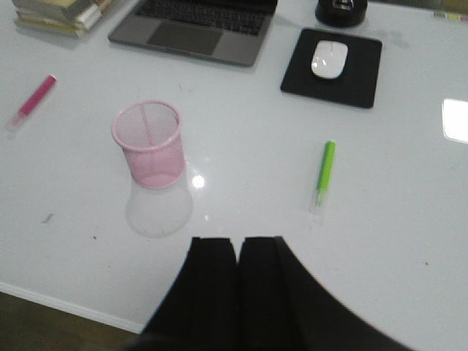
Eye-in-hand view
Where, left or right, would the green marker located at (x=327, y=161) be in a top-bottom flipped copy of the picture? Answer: right
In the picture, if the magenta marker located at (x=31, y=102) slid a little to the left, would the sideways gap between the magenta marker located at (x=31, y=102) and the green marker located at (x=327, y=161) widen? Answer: yes
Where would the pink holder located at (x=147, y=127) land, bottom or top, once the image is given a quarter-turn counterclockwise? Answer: bottom
